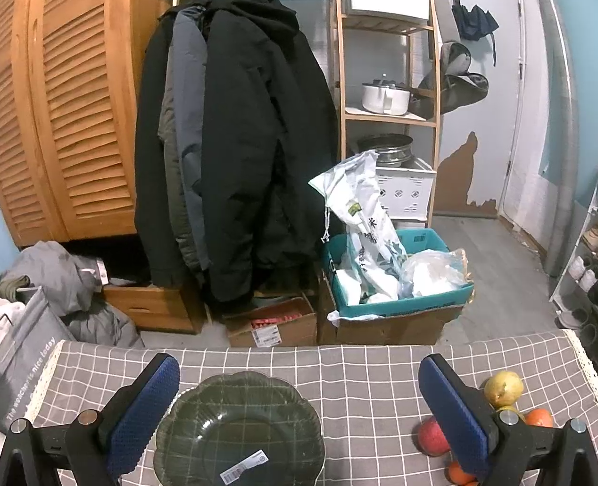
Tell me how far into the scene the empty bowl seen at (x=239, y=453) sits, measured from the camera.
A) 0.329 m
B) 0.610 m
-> A) 0.329 m
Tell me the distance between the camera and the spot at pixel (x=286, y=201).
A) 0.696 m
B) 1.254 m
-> A) 0.696 m
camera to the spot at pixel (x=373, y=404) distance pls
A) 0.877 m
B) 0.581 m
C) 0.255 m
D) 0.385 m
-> D) 0.385 m
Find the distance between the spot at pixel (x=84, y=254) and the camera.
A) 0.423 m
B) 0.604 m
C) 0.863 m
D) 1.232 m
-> C) 0.863 m
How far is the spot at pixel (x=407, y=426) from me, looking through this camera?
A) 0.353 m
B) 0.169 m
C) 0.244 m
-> A) 0.353 m
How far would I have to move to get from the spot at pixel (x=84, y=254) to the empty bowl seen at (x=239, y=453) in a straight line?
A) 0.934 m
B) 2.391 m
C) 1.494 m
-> A) 0.934 m
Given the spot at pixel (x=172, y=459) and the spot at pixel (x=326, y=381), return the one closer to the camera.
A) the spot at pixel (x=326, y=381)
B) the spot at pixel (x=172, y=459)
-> B) the spot at pixel (x=172, y=459)
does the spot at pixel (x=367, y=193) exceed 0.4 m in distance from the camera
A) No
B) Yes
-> B) Yes
